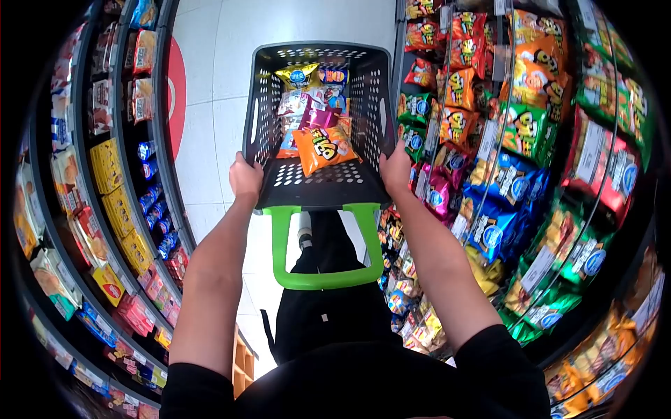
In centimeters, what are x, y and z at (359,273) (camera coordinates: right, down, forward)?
(3.1, 11.2, 41.6)

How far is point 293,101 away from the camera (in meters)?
0.723

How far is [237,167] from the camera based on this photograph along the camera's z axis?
451 millimetres

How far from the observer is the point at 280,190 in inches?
24.45

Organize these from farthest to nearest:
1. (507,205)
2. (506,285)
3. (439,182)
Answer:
(439,182)
(507,205)
(506,285)

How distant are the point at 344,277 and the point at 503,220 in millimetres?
413

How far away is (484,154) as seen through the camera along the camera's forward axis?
445 millimetres

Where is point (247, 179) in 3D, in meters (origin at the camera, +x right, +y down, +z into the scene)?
(-0.222, -0.087, 0.455)

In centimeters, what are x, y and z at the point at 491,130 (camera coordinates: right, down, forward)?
(35.9, -21.1, 40.1)

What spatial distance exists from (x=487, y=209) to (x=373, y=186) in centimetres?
35.5

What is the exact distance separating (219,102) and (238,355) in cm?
210.3

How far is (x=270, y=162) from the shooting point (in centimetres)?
70.1

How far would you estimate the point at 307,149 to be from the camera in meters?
0.664

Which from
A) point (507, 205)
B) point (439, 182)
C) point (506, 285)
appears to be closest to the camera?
point (506, 285)

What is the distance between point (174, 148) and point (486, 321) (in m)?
1.457

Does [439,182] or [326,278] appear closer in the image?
[326,278]

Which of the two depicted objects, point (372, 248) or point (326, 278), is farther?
point (372, 248)

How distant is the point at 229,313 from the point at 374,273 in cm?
28.3

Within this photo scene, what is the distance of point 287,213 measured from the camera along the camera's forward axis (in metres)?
0.515

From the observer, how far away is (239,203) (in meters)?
0.398

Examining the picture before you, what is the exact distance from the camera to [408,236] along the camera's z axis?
1.324 ft

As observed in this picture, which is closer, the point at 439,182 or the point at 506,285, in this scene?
the point at 506,285

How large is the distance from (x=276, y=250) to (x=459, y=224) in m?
0.486
